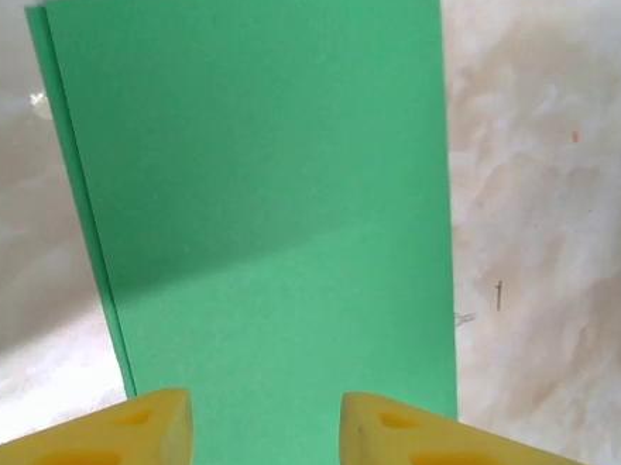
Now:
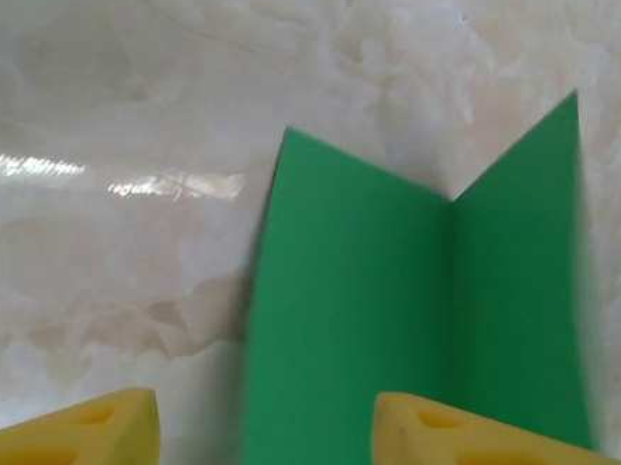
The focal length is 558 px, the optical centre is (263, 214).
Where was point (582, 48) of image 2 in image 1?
out of view
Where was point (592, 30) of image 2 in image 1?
out of view
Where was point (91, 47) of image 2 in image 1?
out of view
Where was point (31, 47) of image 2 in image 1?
out of view
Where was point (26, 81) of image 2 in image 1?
out of view
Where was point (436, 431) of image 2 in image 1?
on the gripper
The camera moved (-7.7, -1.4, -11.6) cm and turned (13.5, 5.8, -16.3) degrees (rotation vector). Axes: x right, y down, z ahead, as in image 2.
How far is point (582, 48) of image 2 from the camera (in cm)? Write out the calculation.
Match in image 1: out of view, so can't triangulate
Depth by eye ≈ 28.4 cm
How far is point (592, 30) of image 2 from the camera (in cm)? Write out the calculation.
Match in image 1: out of view, so can't triangulate
Depth by eye ≈ 28.6 cm
